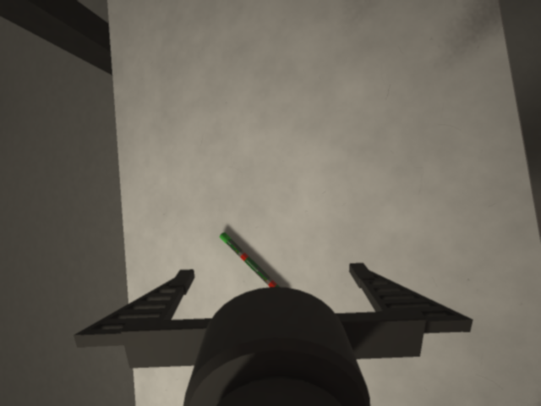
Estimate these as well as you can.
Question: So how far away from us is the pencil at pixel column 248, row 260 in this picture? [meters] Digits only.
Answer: 0.321

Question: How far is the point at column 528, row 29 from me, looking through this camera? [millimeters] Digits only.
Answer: 804

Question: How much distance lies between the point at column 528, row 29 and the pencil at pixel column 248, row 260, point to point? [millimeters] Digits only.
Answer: 1218

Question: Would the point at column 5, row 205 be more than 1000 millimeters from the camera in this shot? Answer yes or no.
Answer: Yes

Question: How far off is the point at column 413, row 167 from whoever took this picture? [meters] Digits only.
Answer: 0.262

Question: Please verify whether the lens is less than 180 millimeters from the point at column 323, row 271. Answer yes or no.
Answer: No

